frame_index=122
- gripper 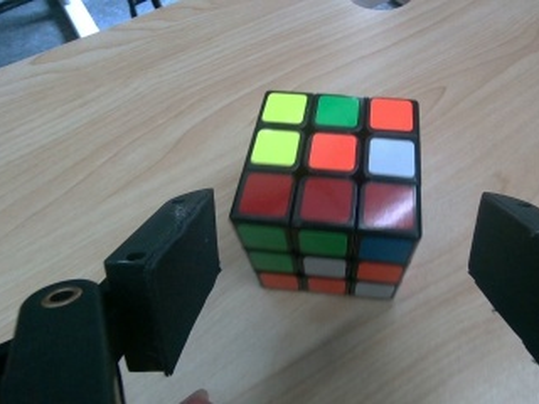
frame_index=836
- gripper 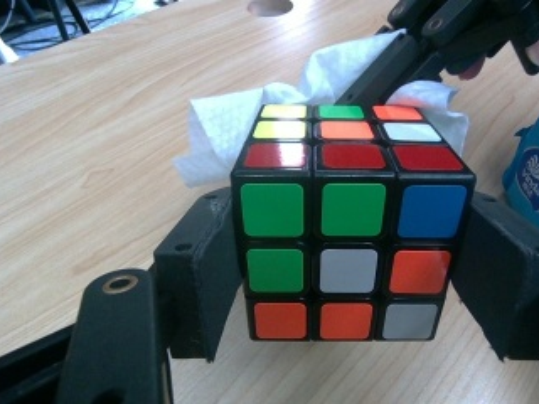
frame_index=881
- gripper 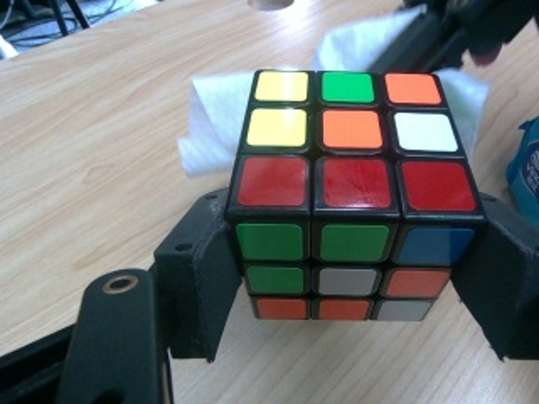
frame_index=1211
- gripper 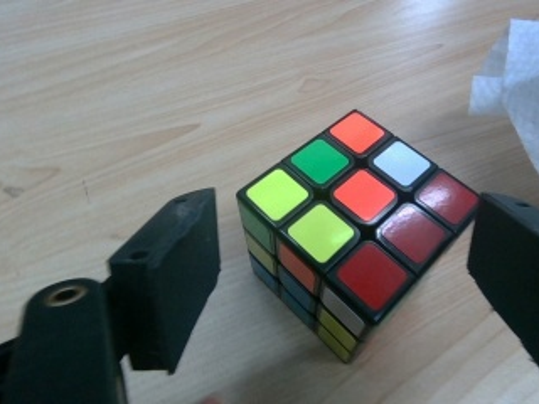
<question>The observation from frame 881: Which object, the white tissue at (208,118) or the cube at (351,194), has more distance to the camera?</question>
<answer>white tissue</answer>
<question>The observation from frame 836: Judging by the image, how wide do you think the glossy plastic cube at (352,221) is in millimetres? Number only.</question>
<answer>52</answer>
